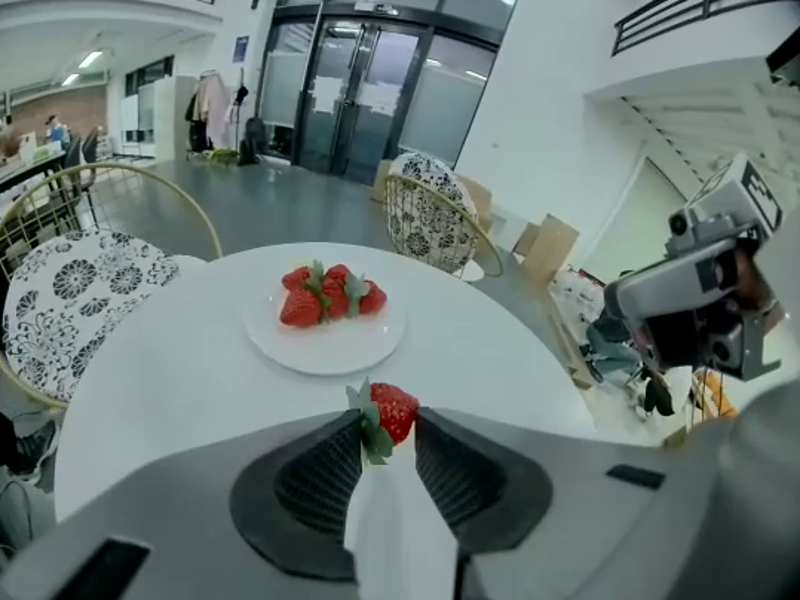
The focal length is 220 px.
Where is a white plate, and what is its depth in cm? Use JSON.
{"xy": [324, 345], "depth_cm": 17.7}
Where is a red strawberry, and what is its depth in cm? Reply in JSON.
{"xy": [389, 410], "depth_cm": 10.3}
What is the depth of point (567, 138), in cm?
200.5
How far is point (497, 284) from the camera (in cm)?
207.9
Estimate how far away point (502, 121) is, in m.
2.166
